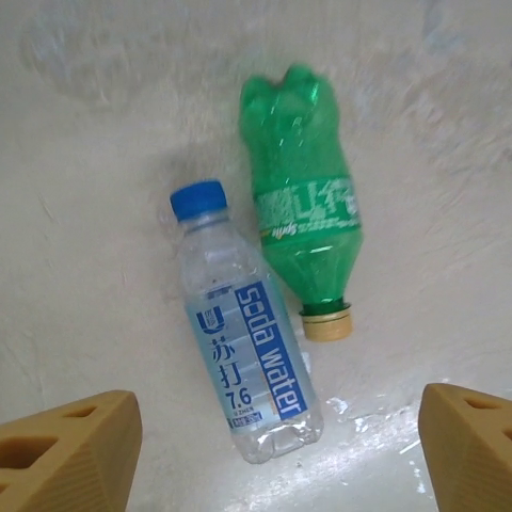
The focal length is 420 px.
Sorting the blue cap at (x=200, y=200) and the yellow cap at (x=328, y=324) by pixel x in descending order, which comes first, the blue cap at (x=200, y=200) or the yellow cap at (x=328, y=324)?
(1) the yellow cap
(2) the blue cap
1
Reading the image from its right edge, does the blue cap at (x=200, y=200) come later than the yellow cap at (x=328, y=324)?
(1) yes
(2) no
1
